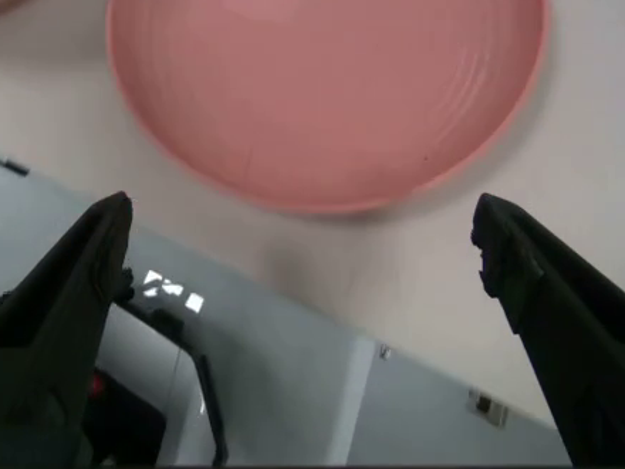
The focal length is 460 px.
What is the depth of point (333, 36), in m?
0.195
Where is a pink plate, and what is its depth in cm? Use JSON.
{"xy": [325, 68], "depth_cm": 19.4}
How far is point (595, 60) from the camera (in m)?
0.176
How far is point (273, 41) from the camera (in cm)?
19.9
